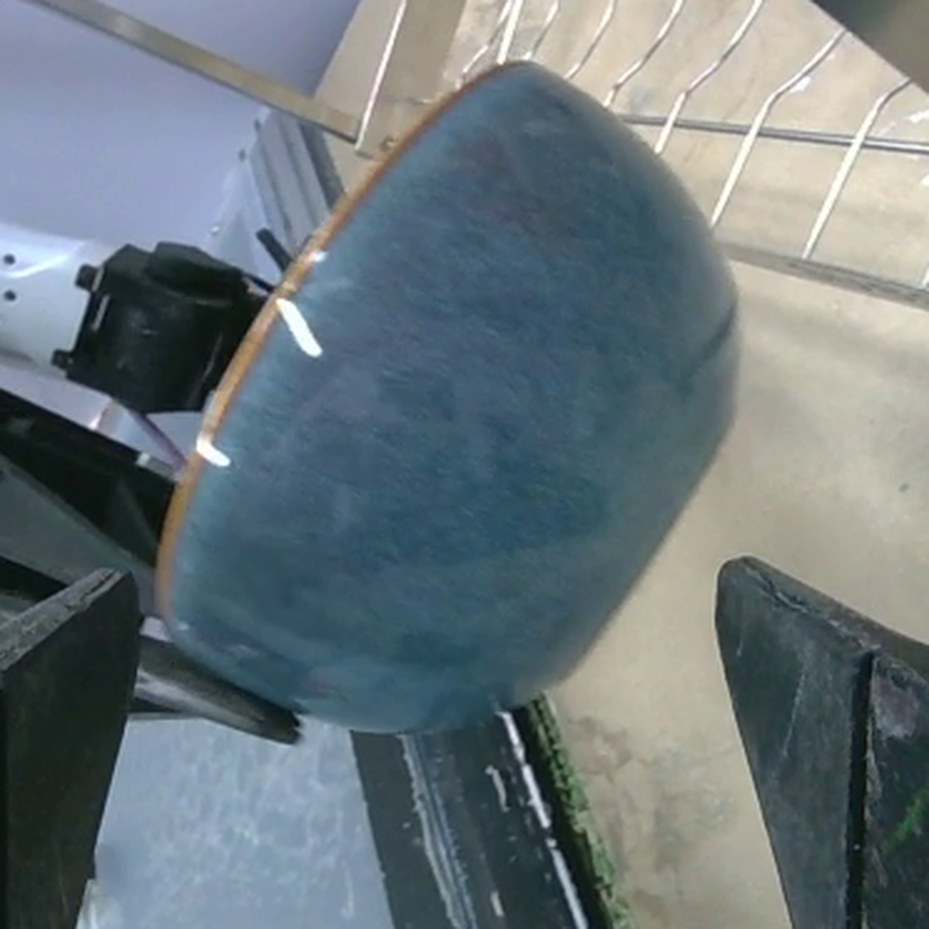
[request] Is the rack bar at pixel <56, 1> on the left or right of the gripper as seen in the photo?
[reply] left
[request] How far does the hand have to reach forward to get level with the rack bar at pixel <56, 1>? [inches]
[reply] about 11.1 in
